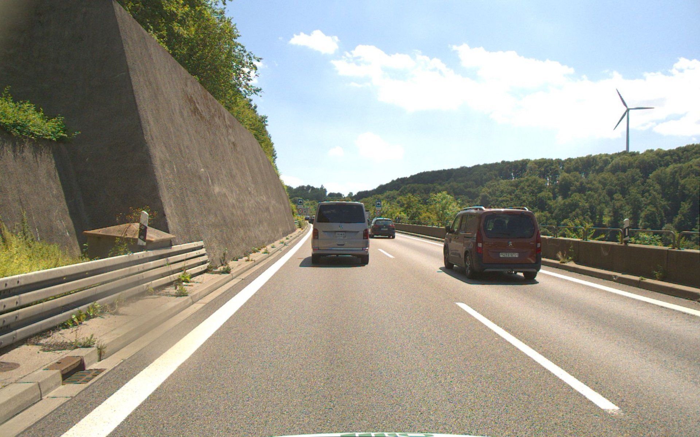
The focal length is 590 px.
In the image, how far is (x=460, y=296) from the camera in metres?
11.9

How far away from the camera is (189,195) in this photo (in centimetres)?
1468

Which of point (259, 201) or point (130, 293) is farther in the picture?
point (259, 201)

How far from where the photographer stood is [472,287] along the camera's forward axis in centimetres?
1336

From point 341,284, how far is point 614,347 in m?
7.03

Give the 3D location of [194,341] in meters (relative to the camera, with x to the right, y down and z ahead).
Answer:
(-1.97, 1.47, 7.17)

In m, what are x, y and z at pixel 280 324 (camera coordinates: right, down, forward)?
(-1.08, 1.49, 8.42)

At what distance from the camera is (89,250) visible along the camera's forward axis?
10.3 metres

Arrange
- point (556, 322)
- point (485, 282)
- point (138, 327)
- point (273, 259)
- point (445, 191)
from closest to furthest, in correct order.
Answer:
1. point (138, 327)
2. point (556, 322)
3. point (485, 282)
4. point (273, 259)
5. point (445, 191)

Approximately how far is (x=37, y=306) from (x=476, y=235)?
10.8m

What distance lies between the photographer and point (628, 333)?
818 cm

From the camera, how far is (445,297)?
453 inches

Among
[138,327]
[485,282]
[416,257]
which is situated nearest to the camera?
[138,327]

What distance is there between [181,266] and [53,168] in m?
2.95

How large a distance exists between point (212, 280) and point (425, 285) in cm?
482

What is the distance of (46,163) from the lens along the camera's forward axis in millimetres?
10829

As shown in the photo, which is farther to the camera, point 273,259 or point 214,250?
point 273,259

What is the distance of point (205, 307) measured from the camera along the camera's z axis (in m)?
9.71

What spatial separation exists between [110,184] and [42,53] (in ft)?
8.89

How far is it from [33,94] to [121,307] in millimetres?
5780

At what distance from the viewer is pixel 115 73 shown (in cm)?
1243

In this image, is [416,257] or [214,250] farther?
[416,257]

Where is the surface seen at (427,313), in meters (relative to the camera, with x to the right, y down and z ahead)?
(1.17, 1.53, 9.56)
